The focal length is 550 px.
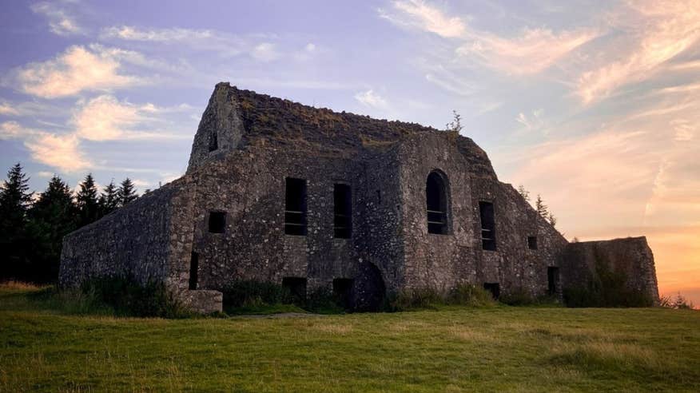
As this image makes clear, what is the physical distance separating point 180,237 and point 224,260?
104 inches

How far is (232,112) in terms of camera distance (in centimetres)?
2269

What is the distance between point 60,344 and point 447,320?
32.6ft

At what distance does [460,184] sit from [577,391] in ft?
49.4

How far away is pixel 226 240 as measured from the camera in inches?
760

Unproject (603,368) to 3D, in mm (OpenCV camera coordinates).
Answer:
(4727, 3208, 10320)

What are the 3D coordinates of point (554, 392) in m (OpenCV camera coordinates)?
(3.26, 3.12, 8.81)

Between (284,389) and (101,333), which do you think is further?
(101,333)

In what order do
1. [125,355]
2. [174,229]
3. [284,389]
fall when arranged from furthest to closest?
[174,229] → [125,355] → [284,389]

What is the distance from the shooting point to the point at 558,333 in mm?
13375

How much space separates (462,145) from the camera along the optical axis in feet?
91.2

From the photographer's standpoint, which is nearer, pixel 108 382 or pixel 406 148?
pixel 108 382

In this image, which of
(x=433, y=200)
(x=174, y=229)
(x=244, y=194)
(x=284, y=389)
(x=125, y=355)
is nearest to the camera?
(x=284, y=389)

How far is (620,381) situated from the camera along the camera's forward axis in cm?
959

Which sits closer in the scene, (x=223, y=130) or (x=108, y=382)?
(x=108, y=382)

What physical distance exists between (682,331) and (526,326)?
3741mm

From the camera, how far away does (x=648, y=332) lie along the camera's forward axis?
1373 cm

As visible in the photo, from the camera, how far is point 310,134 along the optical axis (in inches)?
914

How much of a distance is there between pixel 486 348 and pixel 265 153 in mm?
12256

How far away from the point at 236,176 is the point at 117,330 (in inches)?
323

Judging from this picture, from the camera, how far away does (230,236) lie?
63.7 feet

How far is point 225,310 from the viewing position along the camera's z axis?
58.6 ft

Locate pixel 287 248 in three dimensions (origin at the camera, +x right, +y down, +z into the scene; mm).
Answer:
(-2316, 1903, 20453)
